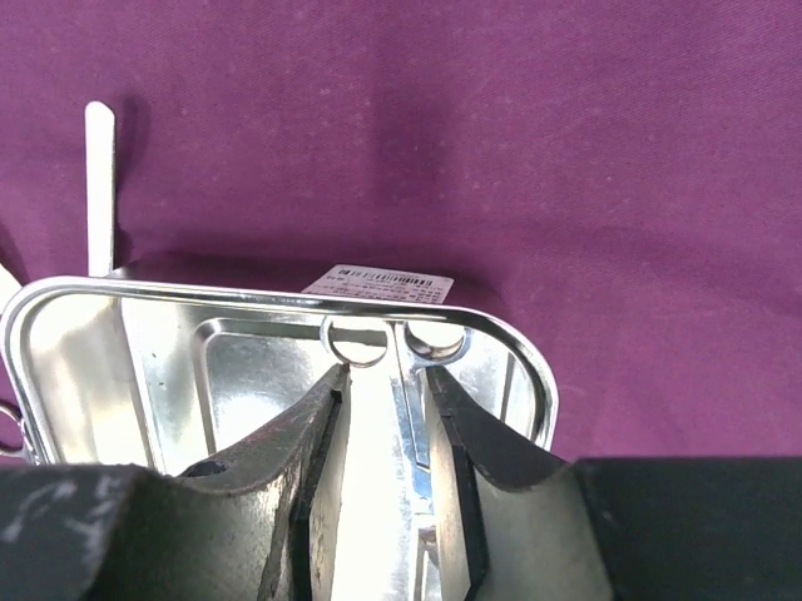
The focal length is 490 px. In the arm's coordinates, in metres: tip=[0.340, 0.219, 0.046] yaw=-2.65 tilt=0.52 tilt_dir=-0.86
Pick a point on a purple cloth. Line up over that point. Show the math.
Purple cloth: pixel (585, 159)
Where the gripper would land: (397, 339)
Error right in the image ≈ 0.055 m
Error up in the image ≈ 0.061 m
Image right, in the arm's axes = (cos(yaw), sin(yaw)) = (cos(-2.65), sin(-2.65)) = (-0.882, -0.472)
Image up, in the arm's axes = (-sin(yaw), cos(yaw)) = (0.472, -0.882)
Move = error right · image right + error up · image up = 0.055 · (-0.882, -0.472) + 0.061 · (0.472, -0.882) = (-0.020, -0.080) m
Target = tip + move = (0.340, 0.219) + (-0.020, -0.080) = (0.320, 0.139) m
Distance to move = √((-0.020)² + (-0.080)²) = 0.082 m
Lined up before moving (within 0.02 m)? 0.082 ≥ 0.02, so no
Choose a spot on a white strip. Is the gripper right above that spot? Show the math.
White strip: pixel (98, 115)
Where the gripper would land: (397, 339)
Error right in the image ≈ -0.089 m
Error up in the image ≈ 0.071 m
Image right, in the arm's axes = (cos(yaw), sin(yaw)) = (cos(-2.65), sin(-2.65)) = (-0.882, -0.472)
Image up, in the arm's axes = (-sin(yaw), cos(yaw)) = (0.472, -0.882)
Move = error right · image right + error up · image up = -0.089 · (-0.882, -0.472) + 0.071 · (0.472, -0.882) = (0.112, -0.021) m
Target = tip + move = (0.340, 0.219) + (0.112, -0.021) = (0.452, 0.198) m
Distance to move = √(0.112² + (-0.021)²) = 0.114 m
Lined up (within 0.02 m)? 0.114 ≥ 0.02, so no
